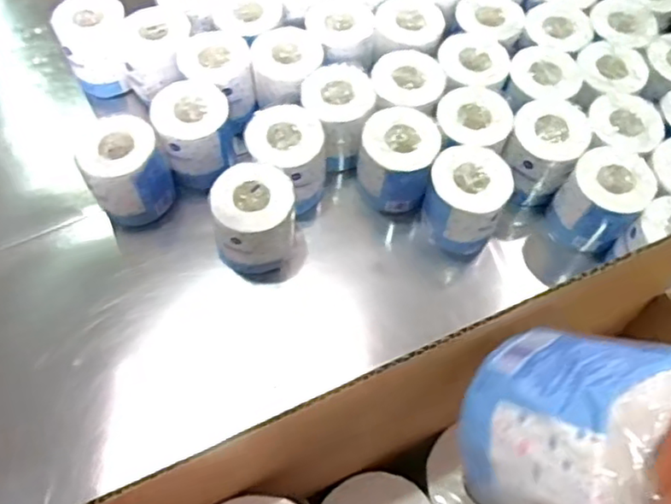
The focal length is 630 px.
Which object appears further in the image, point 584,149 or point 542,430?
point 584,149

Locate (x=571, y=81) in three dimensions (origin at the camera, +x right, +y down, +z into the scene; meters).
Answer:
(0.317, -0.229, 0.845)

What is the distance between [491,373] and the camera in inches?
12.59

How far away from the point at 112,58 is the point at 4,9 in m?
0.567

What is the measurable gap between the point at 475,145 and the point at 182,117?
0.370m

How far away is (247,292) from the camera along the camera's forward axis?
925mm

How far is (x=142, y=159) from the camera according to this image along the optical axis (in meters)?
0.759

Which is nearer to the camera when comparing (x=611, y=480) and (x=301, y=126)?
(x=611, y=480)

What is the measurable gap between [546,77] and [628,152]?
15.0 cm

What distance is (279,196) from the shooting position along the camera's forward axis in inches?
29.01

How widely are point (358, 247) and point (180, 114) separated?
0.316 m

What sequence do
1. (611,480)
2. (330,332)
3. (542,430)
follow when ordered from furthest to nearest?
1. (330,332)
2. (542,430)
3. (611,480)

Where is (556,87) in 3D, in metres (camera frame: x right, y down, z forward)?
(0.293, -0.218, 0.835)

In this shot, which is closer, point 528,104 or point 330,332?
point 528,104

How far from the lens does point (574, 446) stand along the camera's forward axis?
0.245 m

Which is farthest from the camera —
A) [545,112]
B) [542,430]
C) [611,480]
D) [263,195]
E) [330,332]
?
[330,332]

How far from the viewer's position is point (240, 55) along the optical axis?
0.841 metres

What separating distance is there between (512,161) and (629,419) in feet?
2.040

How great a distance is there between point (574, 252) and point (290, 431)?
0.586m

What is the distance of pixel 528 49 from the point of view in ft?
2.834

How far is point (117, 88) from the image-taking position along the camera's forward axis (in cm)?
93.0

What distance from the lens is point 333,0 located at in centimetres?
90.3

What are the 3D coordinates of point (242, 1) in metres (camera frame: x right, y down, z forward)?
(-0.132, -0.358, 0.898)
